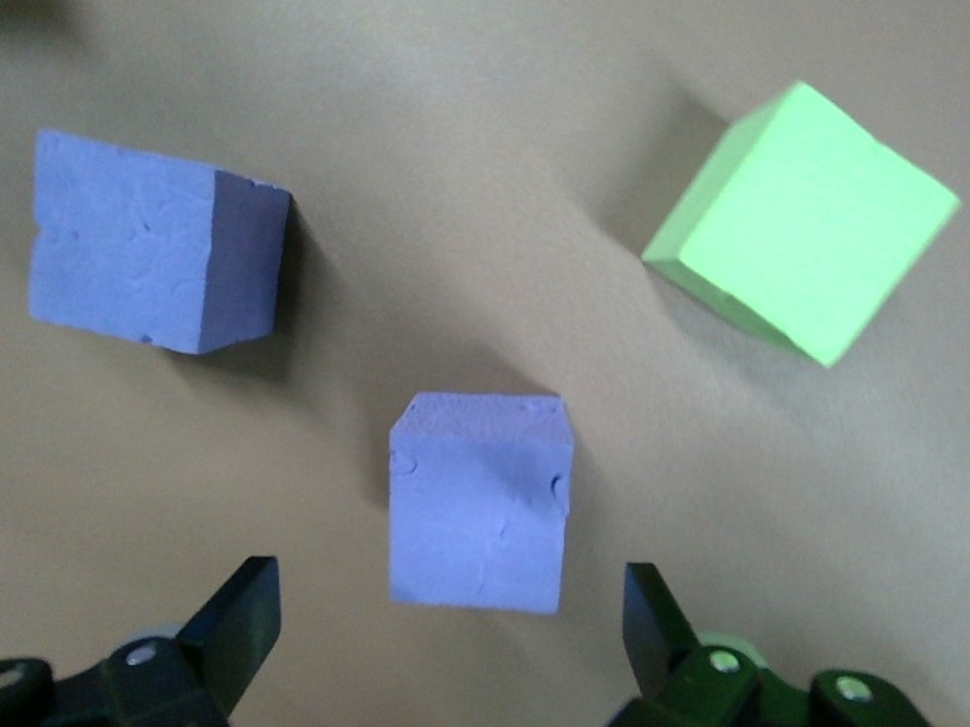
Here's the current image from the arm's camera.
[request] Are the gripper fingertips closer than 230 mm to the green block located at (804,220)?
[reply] Yes
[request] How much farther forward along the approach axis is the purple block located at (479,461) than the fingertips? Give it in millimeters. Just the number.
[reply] 28
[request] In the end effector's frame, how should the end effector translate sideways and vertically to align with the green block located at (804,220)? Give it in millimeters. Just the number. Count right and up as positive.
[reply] [103, 105]
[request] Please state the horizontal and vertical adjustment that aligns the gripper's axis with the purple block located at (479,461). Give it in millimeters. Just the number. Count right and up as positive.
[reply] [7, 31]
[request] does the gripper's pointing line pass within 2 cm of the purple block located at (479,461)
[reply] No
